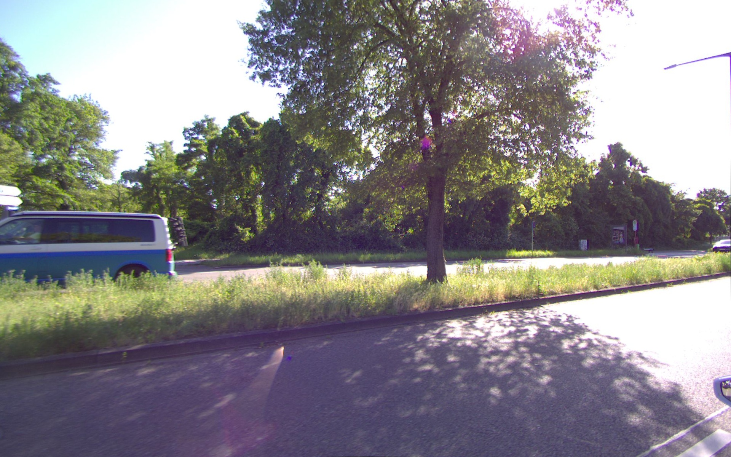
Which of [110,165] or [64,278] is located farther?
[110,165]

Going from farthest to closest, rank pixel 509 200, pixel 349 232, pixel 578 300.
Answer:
pixel 509 200 → pixel 349 232 → pixel 578 300

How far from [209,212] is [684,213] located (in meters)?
65.9

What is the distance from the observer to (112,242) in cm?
897

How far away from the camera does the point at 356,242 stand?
31096 mm

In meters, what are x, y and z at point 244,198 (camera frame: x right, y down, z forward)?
(-9.49, -2.38, 28.88)

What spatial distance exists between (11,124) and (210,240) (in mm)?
25457

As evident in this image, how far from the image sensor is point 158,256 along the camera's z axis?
9.49m

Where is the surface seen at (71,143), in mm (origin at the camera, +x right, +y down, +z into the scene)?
(-27705, -7931, 34997)

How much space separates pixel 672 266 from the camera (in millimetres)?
13098

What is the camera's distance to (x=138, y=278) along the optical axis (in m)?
9.27

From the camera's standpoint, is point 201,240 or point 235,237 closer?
point 201,240

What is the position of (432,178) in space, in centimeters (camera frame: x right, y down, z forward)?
(143, -115, 838)

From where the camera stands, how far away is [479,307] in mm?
7062

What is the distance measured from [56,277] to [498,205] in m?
40.6

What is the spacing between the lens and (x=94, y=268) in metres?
8.81

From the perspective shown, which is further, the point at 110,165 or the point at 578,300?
the point at 110,165

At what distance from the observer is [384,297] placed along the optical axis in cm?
688

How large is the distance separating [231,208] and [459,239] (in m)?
21.5

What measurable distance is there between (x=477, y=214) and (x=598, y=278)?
3007 cm

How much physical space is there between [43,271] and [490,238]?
38.5 metres

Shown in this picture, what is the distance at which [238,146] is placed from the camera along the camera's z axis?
27188 millimetres

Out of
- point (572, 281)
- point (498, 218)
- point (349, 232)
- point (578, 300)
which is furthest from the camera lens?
point (498, 218)
